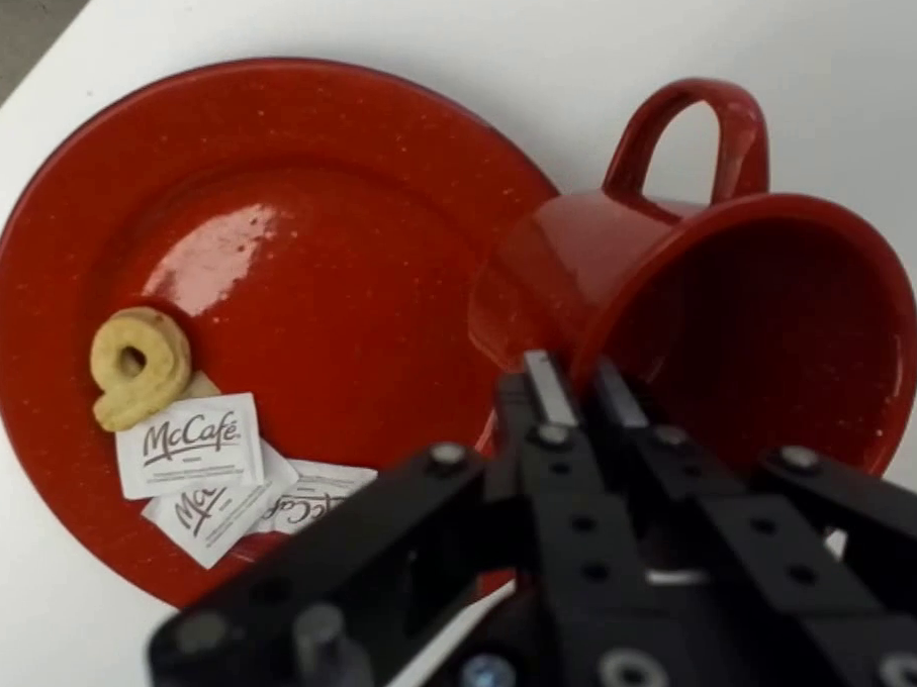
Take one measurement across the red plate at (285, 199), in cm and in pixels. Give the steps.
True size: about 18.2 cm
Edge pixels: (154, 84), (365, 465)
Size in the image = sqrt((365 - 154)^2 + (465 - 84)^2) = 436 px
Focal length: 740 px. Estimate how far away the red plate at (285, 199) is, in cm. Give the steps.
Depth = focal length * true size / size in the image = 740 * 18.2 / 436 = 30.9 cm
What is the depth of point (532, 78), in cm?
28.8
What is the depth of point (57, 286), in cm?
30.3
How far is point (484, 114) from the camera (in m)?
0.293
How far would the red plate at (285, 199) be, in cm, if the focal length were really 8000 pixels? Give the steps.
Depth = focal length * true size / size in the image = 8000 * 18.2 / 436 = 333.9 cm
